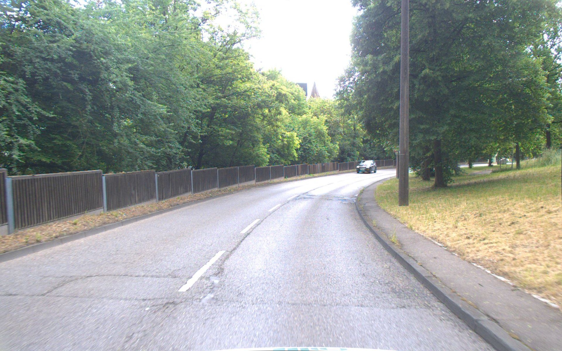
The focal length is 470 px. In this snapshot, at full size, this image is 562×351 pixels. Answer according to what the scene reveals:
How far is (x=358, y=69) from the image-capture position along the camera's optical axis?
873 inches

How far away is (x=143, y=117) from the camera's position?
19.2 metres

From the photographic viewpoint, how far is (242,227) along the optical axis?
12672 mm

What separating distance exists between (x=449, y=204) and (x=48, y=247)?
11.8 metres

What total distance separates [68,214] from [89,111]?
915 cm

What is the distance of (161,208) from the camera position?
1594cm

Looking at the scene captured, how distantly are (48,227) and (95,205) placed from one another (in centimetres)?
227

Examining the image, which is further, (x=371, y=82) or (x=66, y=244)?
(x=371, y=82)

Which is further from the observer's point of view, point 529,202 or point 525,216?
point 529,202

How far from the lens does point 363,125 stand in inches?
981

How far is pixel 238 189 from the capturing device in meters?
26.9

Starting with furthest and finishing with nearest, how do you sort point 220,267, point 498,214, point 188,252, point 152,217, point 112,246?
point 152,217
point 498,214
point 112,246
point 188,252
point 220,267

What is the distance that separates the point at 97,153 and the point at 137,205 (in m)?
6.43

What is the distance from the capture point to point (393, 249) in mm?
9357

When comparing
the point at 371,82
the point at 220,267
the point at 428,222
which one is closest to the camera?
the point at 220,267

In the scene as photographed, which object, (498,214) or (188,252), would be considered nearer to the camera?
(188,252)

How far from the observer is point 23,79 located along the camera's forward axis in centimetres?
1561

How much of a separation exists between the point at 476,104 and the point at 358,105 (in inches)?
218

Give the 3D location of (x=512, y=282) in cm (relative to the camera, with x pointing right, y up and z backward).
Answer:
(297, -137, -618)

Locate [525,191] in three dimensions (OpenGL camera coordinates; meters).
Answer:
(7.71, -0.57, -15.18)

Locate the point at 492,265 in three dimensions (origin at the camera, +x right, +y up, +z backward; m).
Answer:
(3.13, -1.34, -7.15)

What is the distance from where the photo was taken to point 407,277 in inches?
280

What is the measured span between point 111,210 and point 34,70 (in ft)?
18.2
